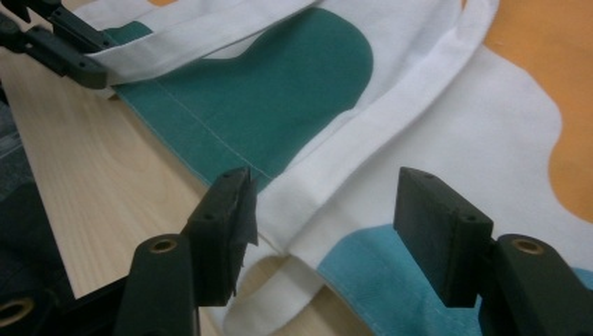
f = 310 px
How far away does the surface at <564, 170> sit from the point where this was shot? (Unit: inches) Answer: 6.3 in.
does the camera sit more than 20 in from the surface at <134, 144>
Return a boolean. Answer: False
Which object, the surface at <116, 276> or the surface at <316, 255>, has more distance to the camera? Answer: The surface at <116, 276>.
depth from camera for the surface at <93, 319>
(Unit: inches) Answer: 2.4 in.
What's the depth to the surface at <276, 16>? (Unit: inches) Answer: 9.1 in.
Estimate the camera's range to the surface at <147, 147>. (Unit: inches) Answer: 7.9 in.
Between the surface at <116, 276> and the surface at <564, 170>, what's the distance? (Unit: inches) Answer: 9.6 in.
